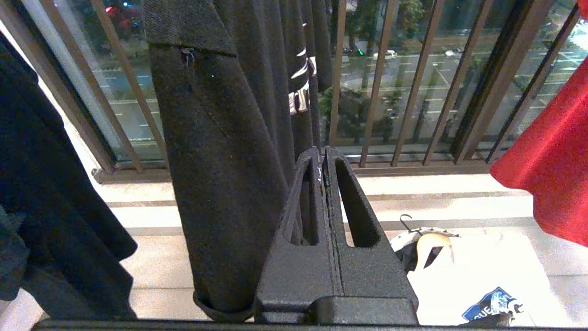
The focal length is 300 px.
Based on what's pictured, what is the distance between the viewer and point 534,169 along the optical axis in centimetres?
61.5

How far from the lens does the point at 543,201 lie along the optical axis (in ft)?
2.00

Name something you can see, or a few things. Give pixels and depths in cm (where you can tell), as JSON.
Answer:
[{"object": "white-rimmed laundry basket", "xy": [415, 246]}, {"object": "red garment", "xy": [551, 174], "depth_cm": 58.7}, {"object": "hanging black T-shirt", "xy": [229, 183]}]

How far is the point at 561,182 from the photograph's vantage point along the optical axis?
56.7 centimetres

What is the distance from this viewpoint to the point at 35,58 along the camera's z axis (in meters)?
0.91

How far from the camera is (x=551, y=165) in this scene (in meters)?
0.58
